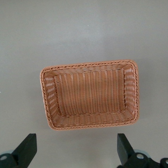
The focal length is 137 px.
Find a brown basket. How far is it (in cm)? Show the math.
Position in the image: (88, 65)
Endpoints: (43, 99), (139, 91)
Size in the image = sqrt((139 - 43)**2 + (99 - 91)**2) = 96 px
Real size ~ 34.3 cm
Distance = focal length * real size / size in the image = 137 * 34.3 / 96 = 48.9 cm
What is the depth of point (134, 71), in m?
0.473
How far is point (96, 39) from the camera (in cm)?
51.4
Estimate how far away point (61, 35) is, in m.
0.512
